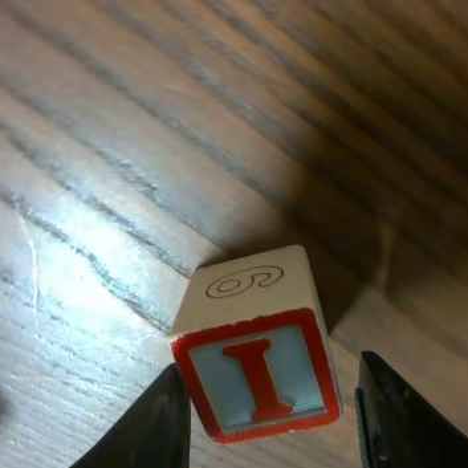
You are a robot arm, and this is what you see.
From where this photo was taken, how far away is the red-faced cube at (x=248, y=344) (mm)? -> 84
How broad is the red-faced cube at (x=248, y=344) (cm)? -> 3.0
